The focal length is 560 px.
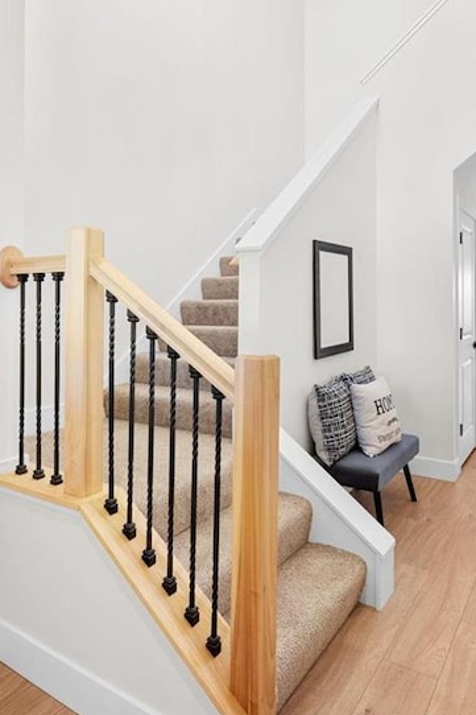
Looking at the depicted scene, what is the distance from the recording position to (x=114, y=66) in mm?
3161

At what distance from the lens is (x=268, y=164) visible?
4.86 metres

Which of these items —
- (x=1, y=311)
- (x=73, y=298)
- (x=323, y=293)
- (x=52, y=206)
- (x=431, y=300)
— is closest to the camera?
(x=73, y=298)

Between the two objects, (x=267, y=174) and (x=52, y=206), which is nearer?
(x=52, y=206)

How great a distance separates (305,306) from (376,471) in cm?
98

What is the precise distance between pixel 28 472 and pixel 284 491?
1.18m

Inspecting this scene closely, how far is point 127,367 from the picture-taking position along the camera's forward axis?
3.50 m

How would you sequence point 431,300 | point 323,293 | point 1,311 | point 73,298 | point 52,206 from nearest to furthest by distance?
point 73,298, point 1,311, point 52,206, point 323,293, point 431,300

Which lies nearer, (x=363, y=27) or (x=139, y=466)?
(x=139, y=466)

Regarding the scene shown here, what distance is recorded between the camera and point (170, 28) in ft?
11.8

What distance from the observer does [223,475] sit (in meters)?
2.41

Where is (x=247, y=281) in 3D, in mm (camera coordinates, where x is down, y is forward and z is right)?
(-402, 2857, 49)

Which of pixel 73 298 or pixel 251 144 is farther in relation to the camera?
pixel 251 144

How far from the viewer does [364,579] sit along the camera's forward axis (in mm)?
2550

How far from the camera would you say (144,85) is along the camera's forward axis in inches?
135

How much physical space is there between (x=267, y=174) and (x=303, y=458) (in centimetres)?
299

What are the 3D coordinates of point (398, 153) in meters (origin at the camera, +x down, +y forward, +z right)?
(-1.57, 4.12, 1.24)

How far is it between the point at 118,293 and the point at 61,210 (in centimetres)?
147

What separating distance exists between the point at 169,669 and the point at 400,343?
10.2 feet

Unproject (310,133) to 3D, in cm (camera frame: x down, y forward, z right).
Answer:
(-219, 519, 71)

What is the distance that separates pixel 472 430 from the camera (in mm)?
4915

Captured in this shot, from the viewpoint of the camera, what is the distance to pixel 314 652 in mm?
2151

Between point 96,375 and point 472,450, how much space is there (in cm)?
397
